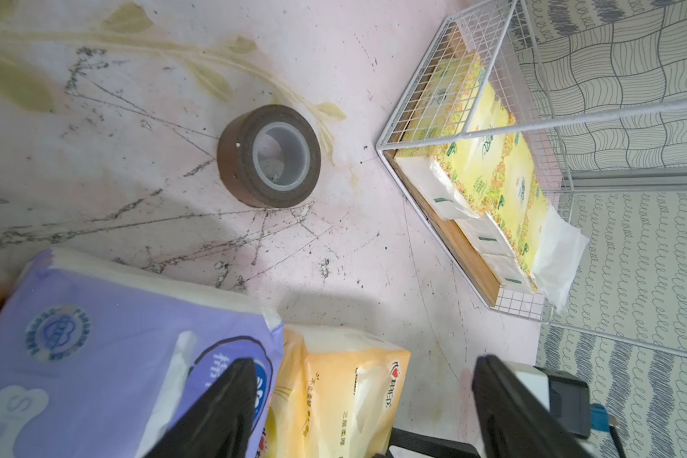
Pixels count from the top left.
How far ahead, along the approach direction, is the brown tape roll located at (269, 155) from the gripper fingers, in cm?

11.3 cm

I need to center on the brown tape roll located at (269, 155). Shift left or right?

Left

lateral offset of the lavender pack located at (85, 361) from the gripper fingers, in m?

Left 0.089 m

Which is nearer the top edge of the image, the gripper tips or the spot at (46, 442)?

The gripper tips

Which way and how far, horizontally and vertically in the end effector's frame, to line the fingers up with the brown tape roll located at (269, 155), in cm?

Left 5.6 cm, up 2.6 cm

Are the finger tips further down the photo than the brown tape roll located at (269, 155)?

Yes

